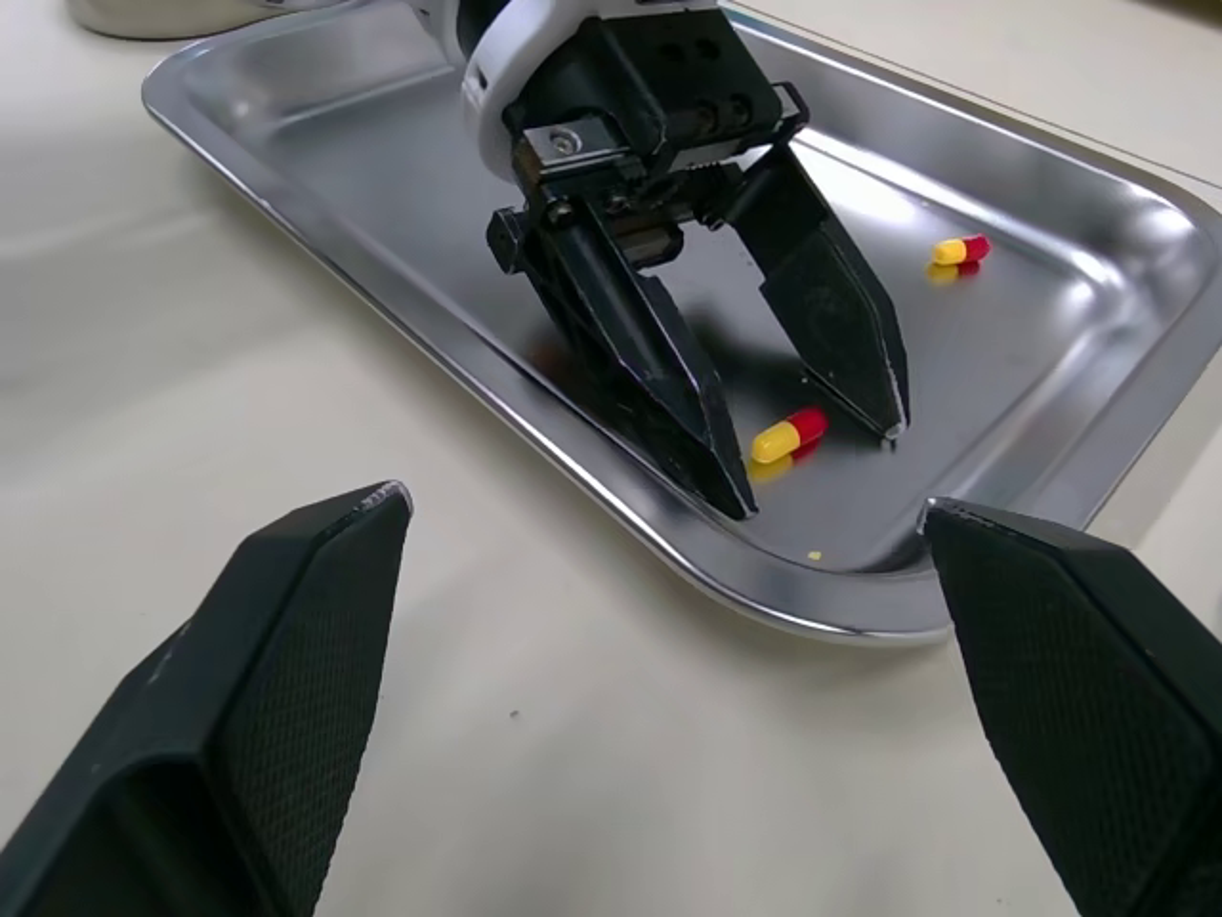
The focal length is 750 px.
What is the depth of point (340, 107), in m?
0.31
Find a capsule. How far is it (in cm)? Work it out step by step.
Position in the image: (969, 249)
Opposite edges: (931, 254), (990, 247)
Apparent size = √((990 − 931)² + (254 − 247)²) = 59 px
Actual size ≈ 1.9 cm
Distance from the camera = focal length × actual size ÷ apparent size = 750 × 1.9 ÷ 59 = 24.2 cm
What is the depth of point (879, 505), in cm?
17.2
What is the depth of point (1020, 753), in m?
0.08
